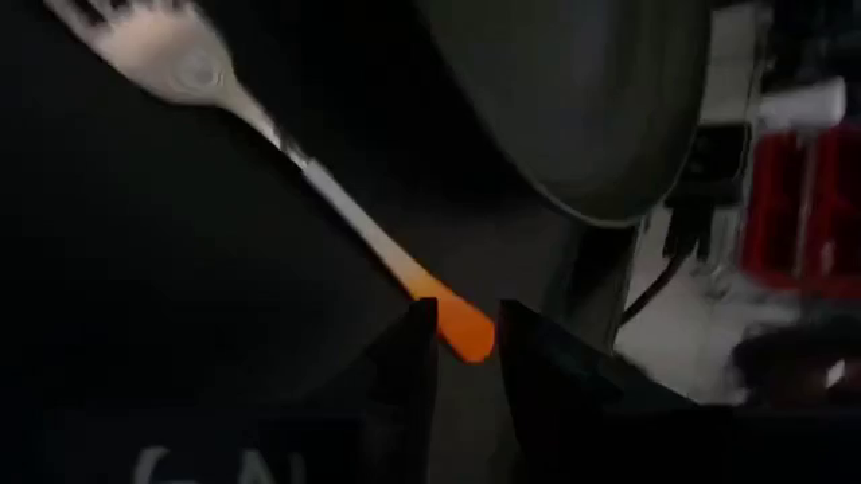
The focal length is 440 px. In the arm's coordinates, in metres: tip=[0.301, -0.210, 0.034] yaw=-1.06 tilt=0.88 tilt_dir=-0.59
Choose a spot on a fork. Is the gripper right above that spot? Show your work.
Fork: at (154, 38)
Spot straight below the gripper: (371, 308)
Offset right in the picture ≈ -0.062 m
Offset up in the picture ≈ 0.062 m
Picture right, in the arm's axes = (cos(yaw), sin(yaw)) = (cos(-1.06), sin(-1.06)) = (0.489, -0.872)
Picture up, in the arm's axes = (-sin(yaw), cos(yaw)) = (0.872, 0.489)
Move = offset right × picture right + offset up × picture up = -0.062 × (0.489, -0.872) + 0.062 × (0.872, 0.489) = (0.024, 0.084) m
Target = tip + move = (0.301, -0.210) + (0.024, 0.084) = (0.325, -0.126) m
Distance to move = √(0.024² + 0.084²) = 0.087 m
Lined up (within 0.02 m)? 0.087 ≥ 0.02, so no
